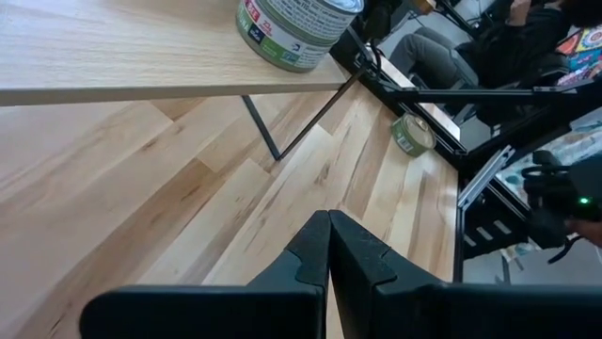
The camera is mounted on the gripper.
Q1. Measure the width of the green-labelled tin located at (410,130) from the image. Tell me briefly.
A1. My estimate is 7.9 centimetres.

Q2. how far away is the green-labelled tin located at (410,130) from the camera in this shot
Tell me briefly.
A2. I'd say 58.0 centimetres.

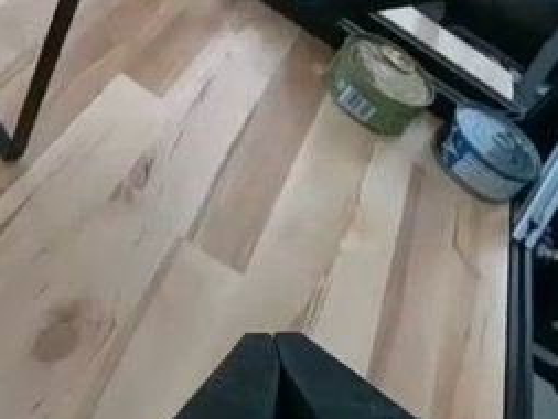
Q3. Measure the width of the can located at (378,84) from the image. Tell me briefly.
A3. My estimate is 7.8 centimetres.

Q4. how far away is the can located at (378,84) from the camera in this shot
Tell me briefly.
A4. I'd say 56.3 centimetres.

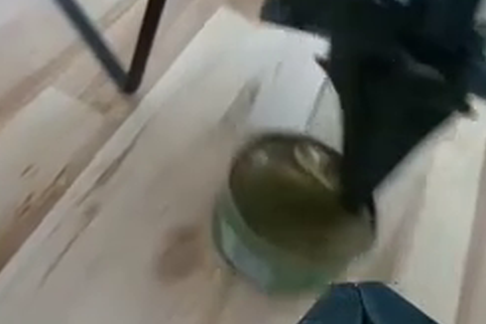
Q5. how far away is the green-labelled tin located at (288,235) from the camera in this shot
Tell me briefly.
A5. I'd say 31.9 centimetres.

